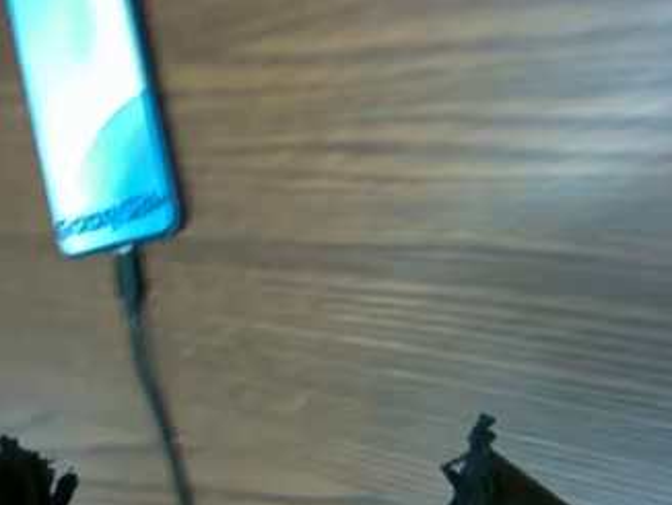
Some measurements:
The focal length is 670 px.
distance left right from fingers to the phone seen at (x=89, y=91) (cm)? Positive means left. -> +7.2
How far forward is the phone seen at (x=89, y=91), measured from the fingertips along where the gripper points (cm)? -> 21.2
